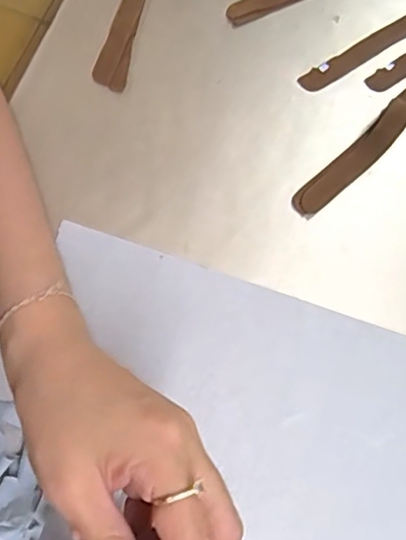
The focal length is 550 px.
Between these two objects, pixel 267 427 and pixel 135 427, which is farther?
pixel 267 427

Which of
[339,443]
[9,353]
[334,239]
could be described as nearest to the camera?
[9,353]

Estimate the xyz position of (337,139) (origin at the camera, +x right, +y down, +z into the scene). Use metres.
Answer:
(0.106, -0.105, 0.434)

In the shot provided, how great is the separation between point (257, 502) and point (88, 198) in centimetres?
23.4

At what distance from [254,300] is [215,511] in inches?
7.09

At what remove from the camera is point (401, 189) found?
43.2 centimetres

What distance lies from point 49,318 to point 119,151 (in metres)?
0.189

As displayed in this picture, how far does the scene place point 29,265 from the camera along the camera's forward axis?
0.288 metres

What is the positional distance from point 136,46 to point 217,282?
21.2cm

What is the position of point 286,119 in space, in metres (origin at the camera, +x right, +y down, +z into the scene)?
(0.067, -0.122, 0.436)

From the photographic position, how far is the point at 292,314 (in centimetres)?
40.4

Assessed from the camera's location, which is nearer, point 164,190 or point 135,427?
point 135,427

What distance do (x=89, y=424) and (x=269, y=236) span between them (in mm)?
223

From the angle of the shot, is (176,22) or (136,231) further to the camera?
(176,22)

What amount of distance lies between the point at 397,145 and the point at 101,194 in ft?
0.769

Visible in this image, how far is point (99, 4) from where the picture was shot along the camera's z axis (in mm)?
448

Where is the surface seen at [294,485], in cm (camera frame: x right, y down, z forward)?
(5.6, 13.3, 38.1)

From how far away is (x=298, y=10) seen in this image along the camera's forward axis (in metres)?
0.461

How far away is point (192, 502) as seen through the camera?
230mm

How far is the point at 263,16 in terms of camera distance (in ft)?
1.491

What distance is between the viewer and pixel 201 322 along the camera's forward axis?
0.394m

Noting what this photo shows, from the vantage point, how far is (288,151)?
0.429 metres

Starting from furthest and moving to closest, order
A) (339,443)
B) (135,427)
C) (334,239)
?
(334,239), (339,443), (135,427)
